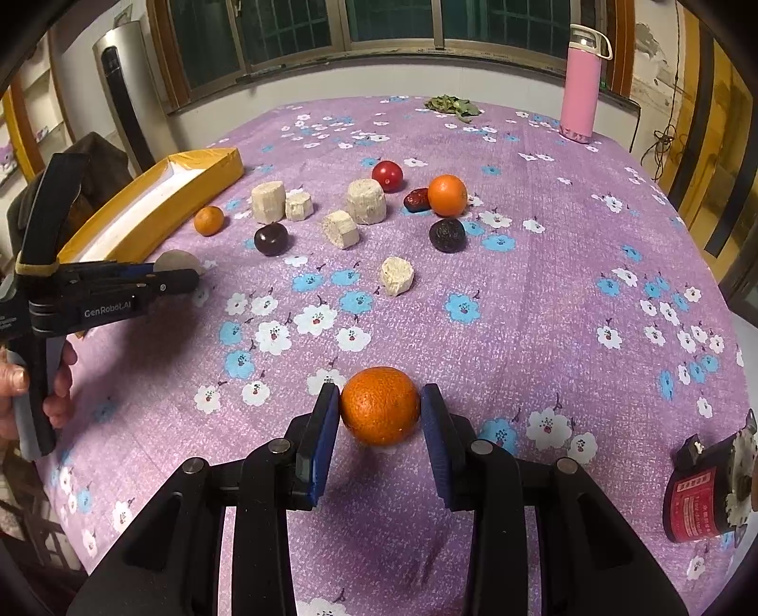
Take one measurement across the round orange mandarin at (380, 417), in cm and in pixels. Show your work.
True size ≈ 3.4 cm
Edges: (380, 366), (380, 447)
Apparent size = 447 - 366 = 81 px
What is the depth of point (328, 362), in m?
0.157
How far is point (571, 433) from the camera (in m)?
0.115
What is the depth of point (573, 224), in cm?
21.3
